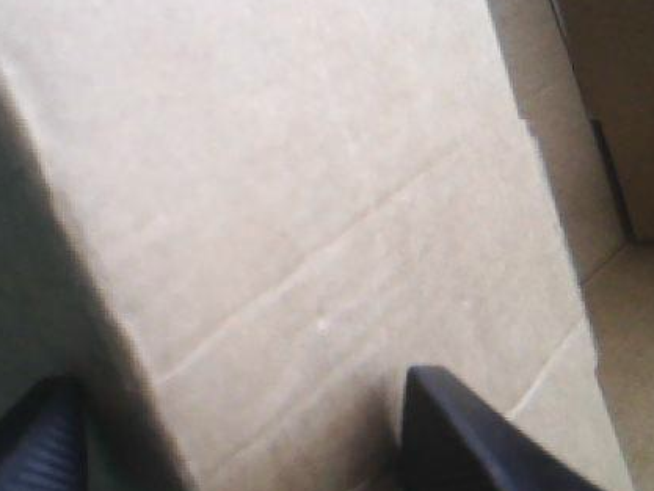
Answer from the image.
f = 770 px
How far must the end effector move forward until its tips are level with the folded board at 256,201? Roughly 1.0 centimetres ahead of the tips.
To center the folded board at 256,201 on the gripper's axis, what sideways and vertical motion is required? You'd move 0.2 centimetres to the right and 3.3 centimetres up.
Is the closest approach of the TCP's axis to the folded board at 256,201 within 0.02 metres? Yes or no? No
